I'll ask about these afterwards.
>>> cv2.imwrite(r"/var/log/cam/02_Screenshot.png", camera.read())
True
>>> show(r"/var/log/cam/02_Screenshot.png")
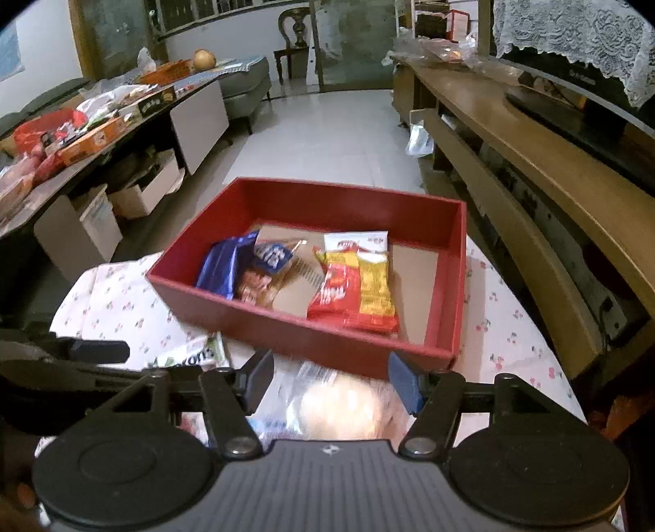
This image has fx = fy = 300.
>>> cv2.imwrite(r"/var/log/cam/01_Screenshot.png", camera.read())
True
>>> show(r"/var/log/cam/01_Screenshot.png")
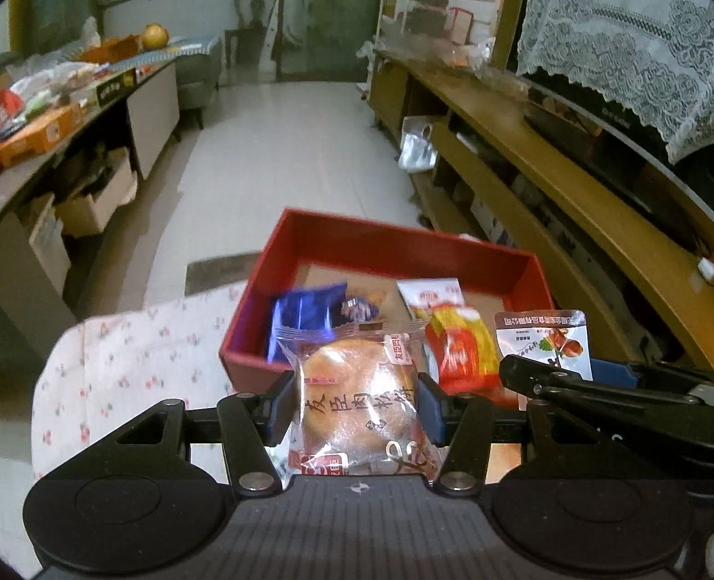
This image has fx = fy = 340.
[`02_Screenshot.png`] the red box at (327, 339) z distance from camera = 0.217 meters.
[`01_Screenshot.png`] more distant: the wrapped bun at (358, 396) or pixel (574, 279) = Pixel (574, 279).
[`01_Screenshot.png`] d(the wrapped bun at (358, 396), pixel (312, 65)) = 2.714 meters.
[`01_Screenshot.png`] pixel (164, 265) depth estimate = 0.768 meters.
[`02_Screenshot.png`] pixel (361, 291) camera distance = 0.259 meters.
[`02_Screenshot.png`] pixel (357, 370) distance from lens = 0.241 meters.
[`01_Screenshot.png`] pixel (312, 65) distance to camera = 2.181 meters.
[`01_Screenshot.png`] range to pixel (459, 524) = 0.046 meters.
